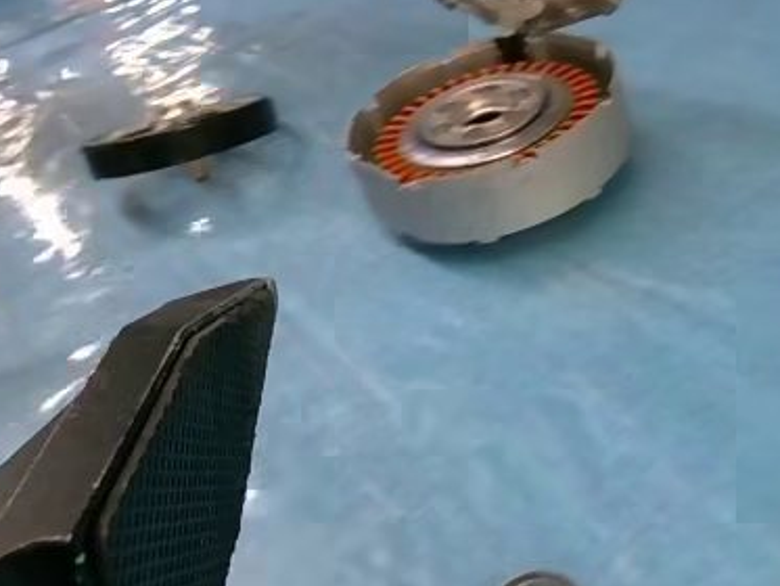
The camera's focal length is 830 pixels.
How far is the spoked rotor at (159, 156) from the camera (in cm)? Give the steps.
True size ≈ 8.0 cm
Opposite edges: (95, 177), (274, 119)
Apparent size = √((274 - 95)² + (177 - 119)²) = 188 px
Distance from the camera = focal length · true size / apparent size = 830 · 8.0 / 188 = 35.3 cm
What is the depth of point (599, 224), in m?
0.260
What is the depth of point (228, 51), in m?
0.504
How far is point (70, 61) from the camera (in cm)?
58.2
